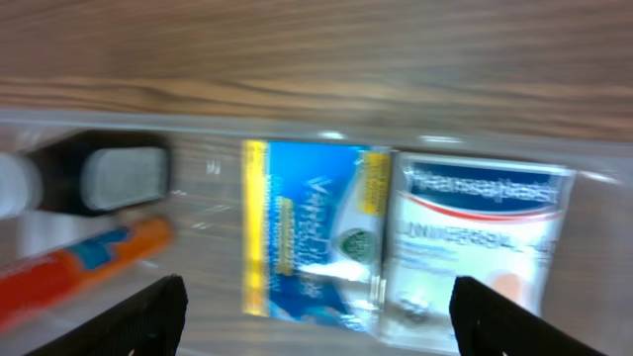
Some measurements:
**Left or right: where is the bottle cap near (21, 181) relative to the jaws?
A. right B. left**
B. left

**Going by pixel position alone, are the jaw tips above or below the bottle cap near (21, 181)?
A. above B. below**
B. below

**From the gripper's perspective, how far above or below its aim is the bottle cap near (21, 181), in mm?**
up by 12 mm

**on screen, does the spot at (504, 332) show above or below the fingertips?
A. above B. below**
B. below

